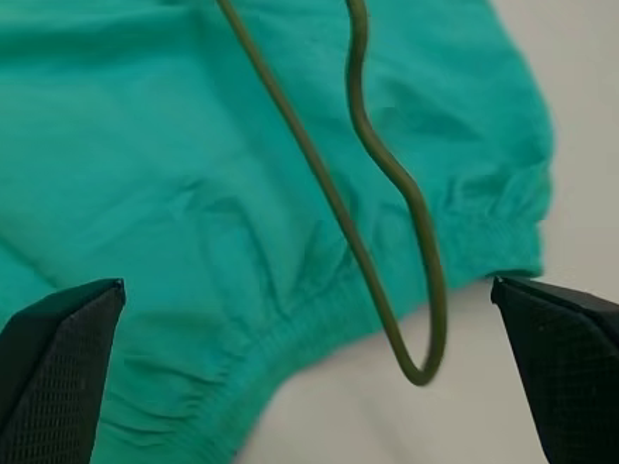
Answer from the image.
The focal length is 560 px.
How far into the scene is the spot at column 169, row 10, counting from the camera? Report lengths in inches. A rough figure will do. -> 9
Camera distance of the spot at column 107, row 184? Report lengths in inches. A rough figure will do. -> 8
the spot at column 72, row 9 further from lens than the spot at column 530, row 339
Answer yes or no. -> Yes.
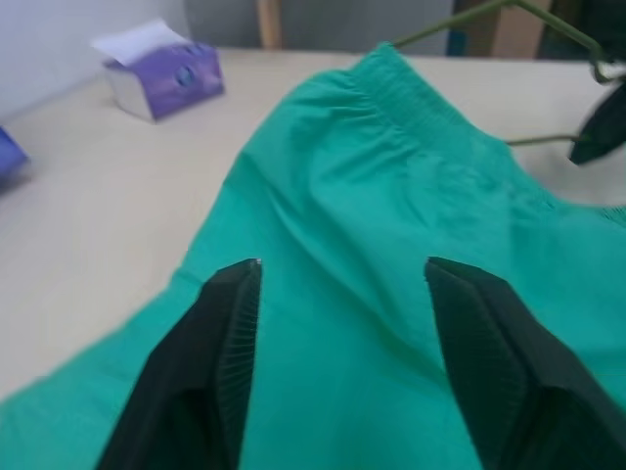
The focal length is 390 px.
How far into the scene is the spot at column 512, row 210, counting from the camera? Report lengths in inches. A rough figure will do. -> 7
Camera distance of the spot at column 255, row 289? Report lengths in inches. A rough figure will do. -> 4
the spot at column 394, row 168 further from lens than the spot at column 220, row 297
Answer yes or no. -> Yes.
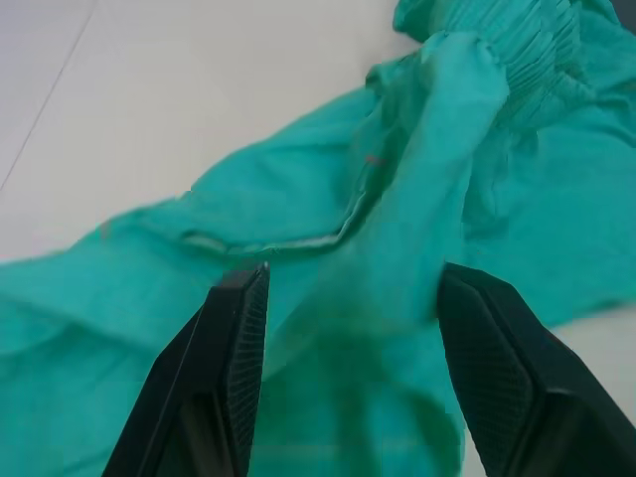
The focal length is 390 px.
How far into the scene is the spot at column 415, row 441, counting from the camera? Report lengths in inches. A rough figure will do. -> 5
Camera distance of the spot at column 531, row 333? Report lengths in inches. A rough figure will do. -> 3
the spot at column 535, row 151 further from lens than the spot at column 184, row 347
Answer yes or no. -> Yes.
